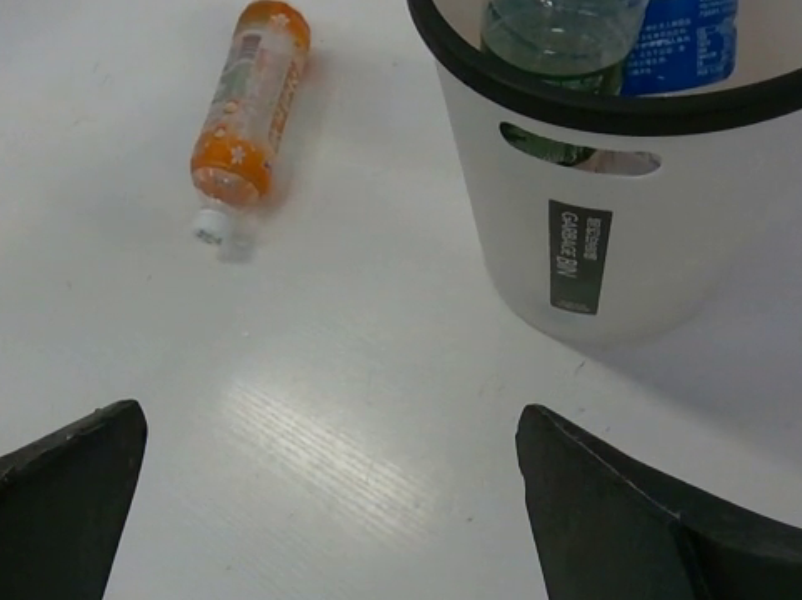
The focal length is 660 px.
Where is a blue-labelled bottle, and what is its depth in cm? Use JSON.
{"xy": [681, 15], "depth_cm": 28.6}
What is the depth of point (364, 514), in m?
0.427
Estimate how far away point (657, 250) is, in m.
0.301
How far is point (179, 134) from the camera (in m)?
0.598
